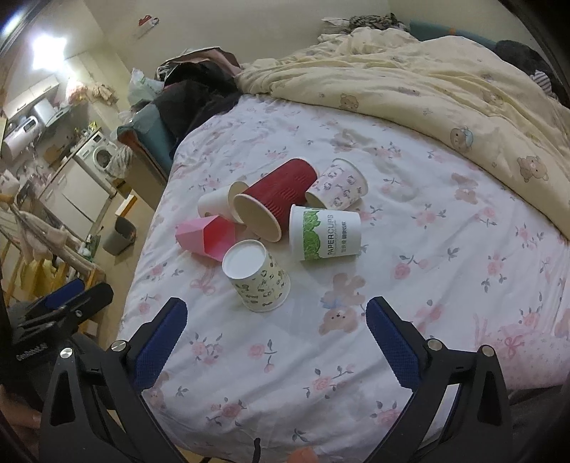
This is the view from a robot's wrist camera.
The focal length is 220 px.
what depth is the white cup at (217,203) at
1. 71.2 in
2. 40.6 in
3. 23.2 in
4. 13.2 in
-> 4
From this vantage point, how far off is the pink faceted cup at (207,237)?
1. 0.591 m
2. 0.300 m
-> 2
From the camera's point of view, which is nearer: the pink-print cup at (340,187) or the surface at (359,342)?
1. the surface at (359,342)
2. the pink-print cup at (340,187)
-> 1
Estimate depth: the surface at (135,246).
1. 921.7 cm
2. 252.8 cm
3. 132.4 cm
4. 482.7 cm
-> 3
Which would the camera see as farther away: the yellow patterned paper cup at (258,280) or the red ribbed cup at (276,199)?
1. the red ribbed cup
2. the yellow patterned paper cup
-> 1
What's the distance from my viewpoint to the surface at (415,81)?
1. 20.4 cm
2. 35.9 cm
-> 2
